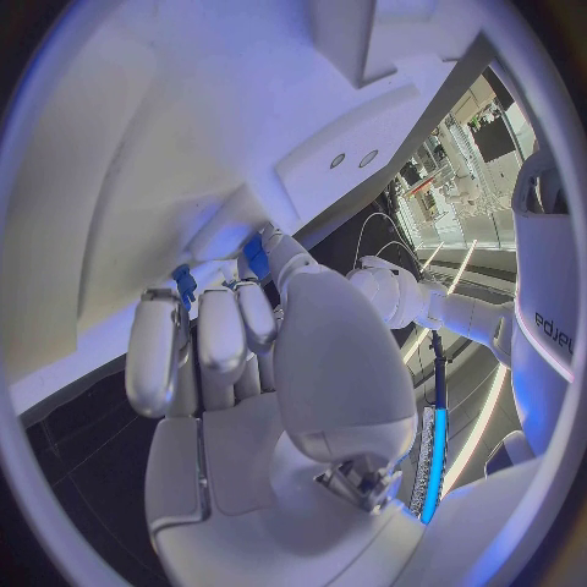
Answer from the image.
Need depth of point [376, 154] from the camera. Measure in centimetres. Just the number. 12.4
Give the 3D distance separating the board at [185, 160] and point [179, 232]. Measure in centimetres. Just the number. 3.9
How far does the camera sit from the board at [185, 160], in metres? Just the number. 0.046
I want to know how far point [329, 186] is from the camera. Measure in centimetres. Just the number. 13.7
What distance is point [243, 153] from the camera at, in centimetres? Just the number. 6.2
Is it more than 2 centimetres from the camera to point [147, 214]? yes
